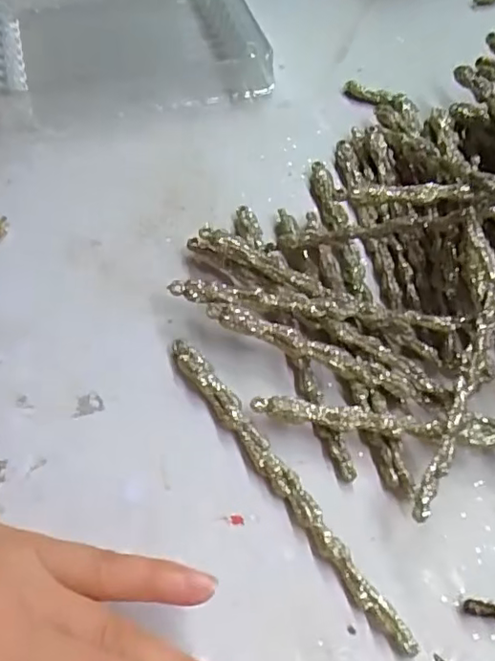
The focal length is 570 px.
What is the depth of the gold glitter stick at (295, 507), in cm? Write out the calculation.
Endpoints: (174, 341), (413, 656)
True span: about 16.8 cm
Span in the image = sqrt((413 - 174)^2 + (656 - 341)^2) = 395 px
Depth = focal length * true span / span in the image = 570 * 16.8 / 395 = 24.2 cm
